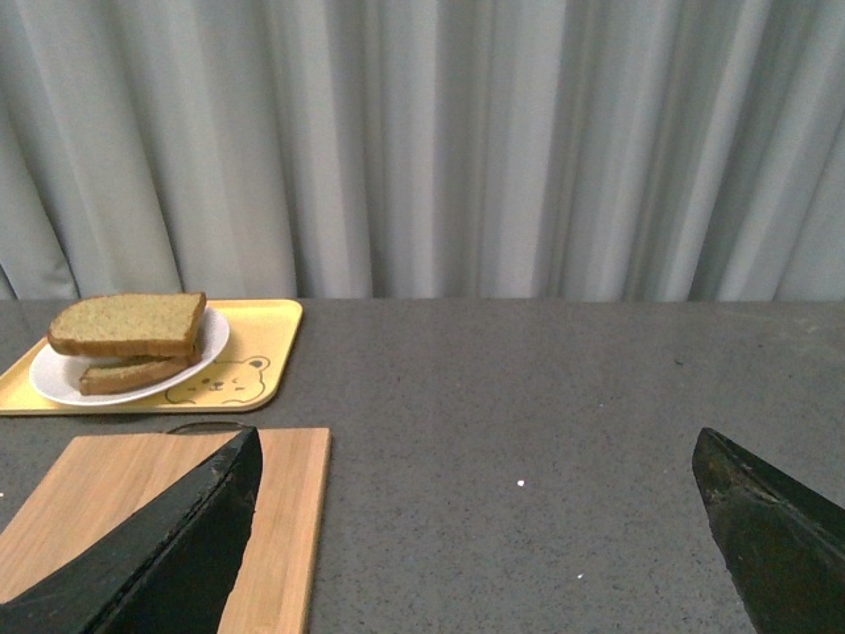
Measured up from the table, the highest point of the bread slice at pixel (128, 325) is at 7.7cm.
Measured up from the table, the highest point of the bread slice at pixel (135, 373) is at 4.2cm.
